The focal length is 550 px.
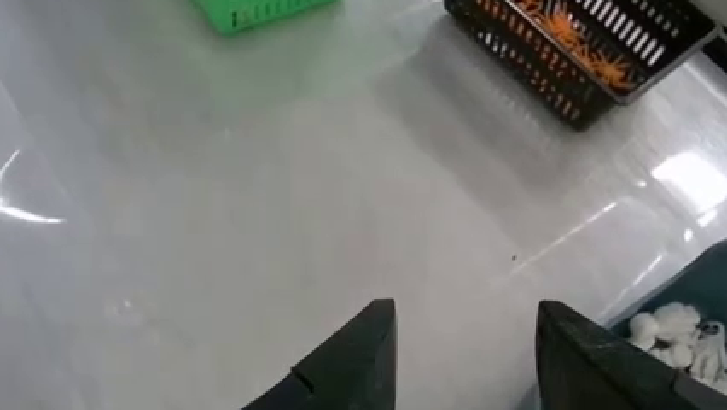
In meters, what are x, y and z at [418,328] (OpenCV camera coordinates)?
(0.028, 0.062, 0.273)

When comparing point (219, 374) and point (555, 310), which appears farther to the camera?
point (219, 374)

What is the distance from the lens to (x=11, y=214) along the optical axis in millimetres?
284

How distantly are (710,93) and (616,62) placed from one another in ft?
0.25

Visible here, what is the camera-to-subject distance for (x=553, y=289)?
11.40 inches

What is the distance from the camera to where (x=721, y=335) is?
0.26 meters

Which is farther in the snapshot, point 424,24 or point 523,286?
point 424,24

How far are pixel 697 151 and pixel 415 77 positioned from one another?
0.19 meters

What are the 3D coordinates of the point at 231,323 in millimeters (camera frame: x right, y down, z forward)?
(-61, 56, 267)

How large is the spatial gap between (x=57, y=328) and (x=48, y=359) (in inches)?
0.54

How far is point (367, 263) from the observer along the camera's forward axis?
288 mm

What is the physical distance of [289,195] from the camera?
0.30 m

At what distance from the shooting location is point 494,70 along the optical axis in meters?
0.36

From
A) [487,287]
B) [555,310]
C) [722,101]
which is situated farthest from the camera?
[722,101]

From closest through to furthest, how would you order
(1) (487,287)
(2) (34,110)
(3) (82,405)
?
1. (3) (82,405)
2. (1) (487,287)
3. (2) (34,110)

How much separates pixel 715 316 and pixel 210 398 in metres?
0.25

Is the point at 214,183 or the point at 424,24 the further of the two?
the point at 424,24

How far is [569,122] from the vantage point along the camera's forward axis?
1.093 ft

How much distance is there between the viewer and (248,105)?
13.00 inches

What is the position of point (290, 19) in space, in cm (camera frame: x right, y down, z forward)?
(-4.4, -11.6, 36.5)

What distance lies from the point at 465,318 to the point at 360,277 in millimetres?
57

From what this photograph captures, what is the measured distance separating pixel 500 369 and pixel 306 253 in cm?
11.4

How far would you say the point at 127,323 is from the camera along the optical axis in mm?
263
